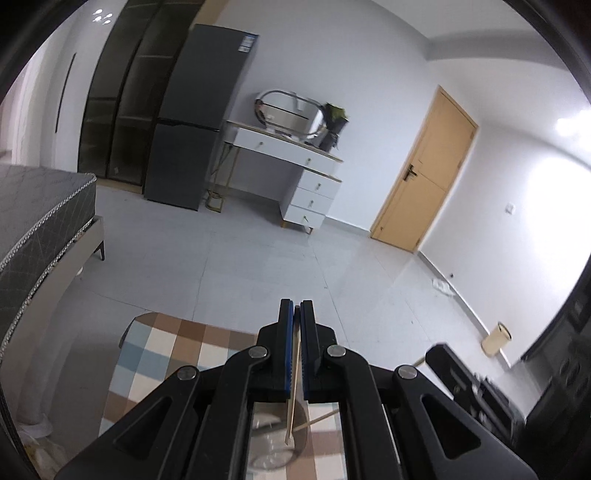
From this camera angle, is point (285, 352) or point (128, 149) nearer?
point (285, 352)

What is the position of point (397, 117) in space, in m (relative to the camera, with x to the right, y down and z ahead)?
(1.090, -1.432, 1.937)

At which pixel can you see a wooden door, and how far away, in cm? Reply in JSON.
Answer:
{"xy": [420, 177], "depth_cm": 238.5}

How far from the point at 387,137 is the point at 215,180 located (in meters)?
1.81

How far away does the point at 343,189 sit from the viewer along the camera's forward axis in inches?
92.40

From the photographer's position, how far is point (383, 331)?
1.32 m

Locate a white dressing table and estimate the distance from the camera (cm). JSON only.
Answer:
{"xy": [295, 174], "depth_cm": 189.4}

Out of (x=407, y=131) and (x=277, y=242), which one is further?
(x=407, y=131)

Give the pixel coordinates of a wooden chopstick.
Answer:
(292,402)

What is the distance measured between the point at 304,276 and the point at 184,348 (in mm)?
1123

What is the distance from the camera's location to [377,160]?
2.20 meters

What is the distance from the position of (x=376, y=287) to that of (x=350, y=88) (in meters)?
1.86

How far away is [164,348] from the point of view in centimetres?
41.2

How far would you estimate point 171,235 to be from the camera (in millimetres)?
1301

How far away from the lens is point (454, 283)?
2.37 metres

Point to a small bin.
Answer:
[496, 338]

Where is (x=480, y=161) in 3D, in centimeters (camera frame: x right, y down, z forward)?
(249.7, -121.0, 211.9)

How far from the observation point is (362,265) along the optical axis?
2014 mm

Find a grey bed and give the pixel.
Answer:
(33, 221)

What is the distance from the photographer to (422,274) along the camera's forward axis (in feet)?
8.30

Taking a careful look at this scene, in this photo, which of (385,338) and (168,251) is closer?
(168,251)

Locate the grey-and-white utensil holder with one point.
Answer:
(271, 448)

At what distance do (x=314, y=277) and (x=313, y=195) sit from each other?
2.278 ft
